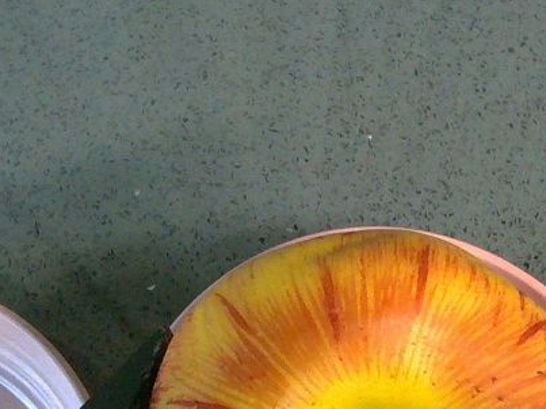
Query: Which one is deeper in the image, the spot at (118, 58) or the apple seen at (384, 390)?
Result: The spot at (118, 58) is the farther one.
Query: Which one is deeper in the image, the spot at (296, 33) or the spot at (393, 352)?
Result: The spot at (296, 33) is the farther one.
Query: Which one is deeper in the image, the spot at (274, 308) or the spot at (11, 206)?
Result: The spot at (11, 206) is the farther one.
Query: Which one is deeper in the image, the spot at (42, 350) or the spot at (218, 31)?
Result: The spot at (218, 31) is the farther one.
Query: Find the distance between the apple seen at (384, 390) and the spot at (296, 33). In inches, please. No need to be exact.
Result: I get 9 in.
